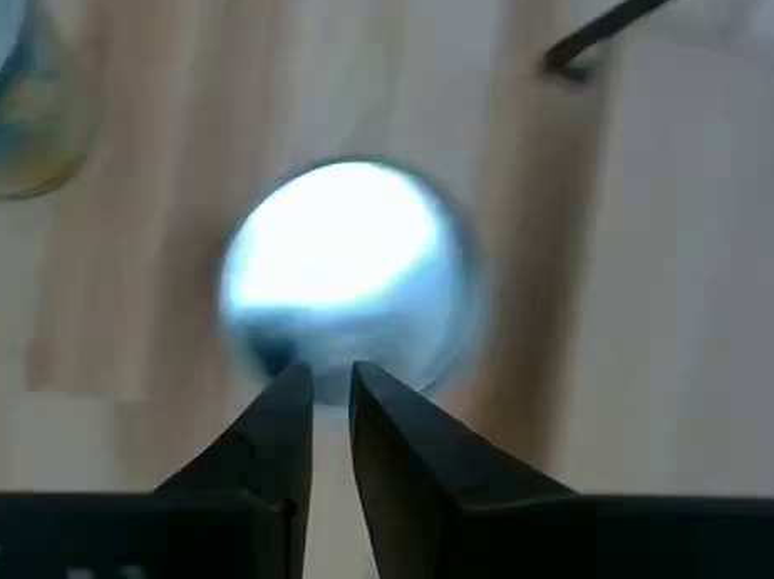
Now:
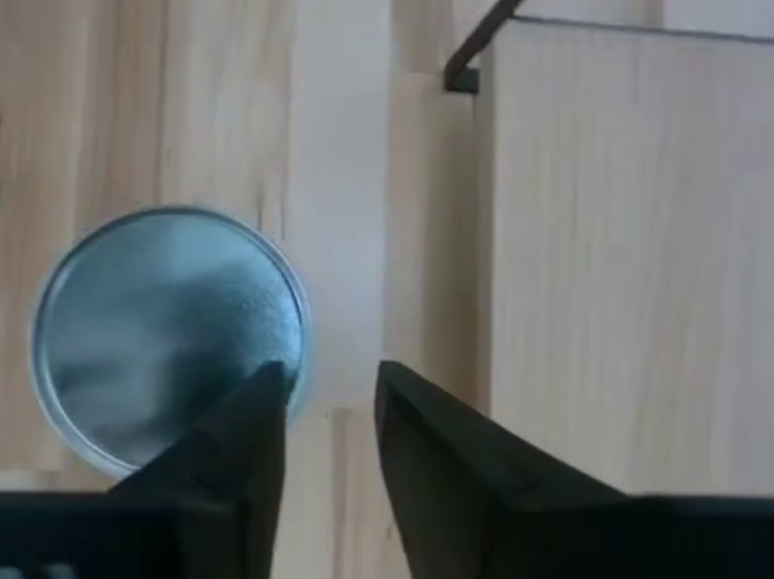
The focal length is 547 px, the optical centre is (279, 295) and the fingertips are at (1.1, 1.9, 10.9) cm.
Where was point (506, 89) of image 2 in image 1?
[622, 96]
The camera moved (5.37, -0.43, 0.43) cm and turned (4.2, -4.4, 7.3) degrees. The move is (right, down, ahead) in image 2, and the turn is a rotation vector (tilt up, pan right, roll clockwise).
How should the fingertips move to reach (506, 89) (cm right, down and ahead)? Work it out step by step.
Same point in image 1: (622, 96)
Lens distortion: small
Without the rotation = (622, 96) rotated by (-4.2, 4.4, -7.3) degrees = (646, 86)
Shift in x = 646 - 506 = 140 px
Pixels from centre = 646 - 279 = 367 px
Depth = (focal length * move right - pixels from centre * move ahead) / shift = (547 * 5.37 - 367 * 0.43) / 140 = (2937.39 - 157.81) / 140 = 2779.58 / 140 = 19.9 cm
Right of the camera = (x - centre x) * depth / focal length = (506 - 279) * 19.9 / 547 = 8.3 cm
Down from the camera = (y - centre y) * depth / focal length = (89 - 295) * 19.9 / 547 = -7.5 cm
Offset = (right, down, depth) - fingertips = (8.3, -7.5, 19.9) - (1.1, 1.9, 10.9) = (7.2, -9.4, 9.0) cm
Between the fingers? no
